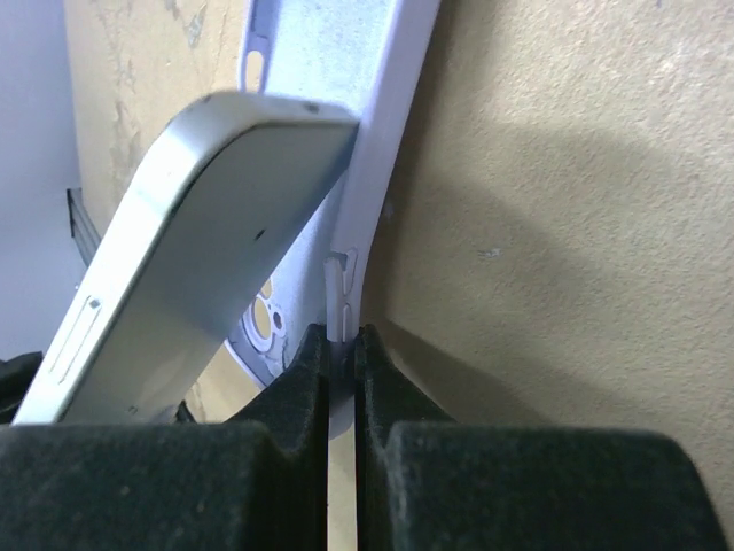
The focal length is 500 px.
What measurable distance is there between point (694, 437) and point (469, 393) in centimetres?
5.3

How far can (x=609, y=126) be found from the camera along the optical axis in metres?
0.09

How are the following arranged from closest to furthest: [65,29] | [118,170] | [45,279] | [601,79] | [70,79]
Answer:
1. [601,79]
2. [118,170]
3. [65,29]
4. [70,79]
5. [45,279]

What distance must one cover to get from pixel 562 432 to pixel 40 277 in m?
0.71

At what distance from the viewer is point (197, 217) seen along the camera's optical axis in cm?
8.9

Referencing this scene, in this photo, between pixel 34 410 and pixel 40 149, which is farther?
pixel 40 149

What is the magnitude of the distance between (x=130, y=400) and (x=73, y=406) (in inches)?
0.81

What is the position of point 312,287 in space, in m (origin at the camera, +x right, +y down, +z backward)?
(-0.016, 0.004, -0.147)

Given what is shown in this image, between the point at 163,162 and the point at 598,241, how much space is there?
82mm

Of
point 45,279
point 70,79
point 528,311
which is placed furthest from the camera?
point 45,279

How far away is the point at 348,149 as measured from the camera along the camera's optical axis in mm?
121

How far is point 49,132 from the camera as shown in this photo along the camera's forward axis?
1.729ft

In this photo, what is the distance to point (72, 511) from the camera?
30mm

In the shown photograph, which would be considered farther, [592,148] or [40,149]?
[40,149]

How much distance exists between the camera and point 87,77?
0.42 m

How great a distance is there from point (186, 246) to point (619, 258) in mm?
82

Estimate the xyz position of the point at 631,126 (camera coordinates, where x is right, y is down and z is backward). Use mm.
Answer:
(47, -26, -90)

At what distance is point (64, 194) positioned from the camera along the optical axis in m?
0.57

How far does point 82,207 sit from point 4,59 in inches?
6.37

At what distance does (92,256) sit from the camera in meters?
0.54

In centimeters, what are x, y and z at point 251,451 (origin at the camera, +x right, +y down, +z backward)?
(-0.8, 1.2, -3.4)

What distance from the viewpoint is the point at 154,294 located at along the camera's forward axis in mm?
94

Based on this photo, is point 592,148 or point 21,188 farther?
point 21,188
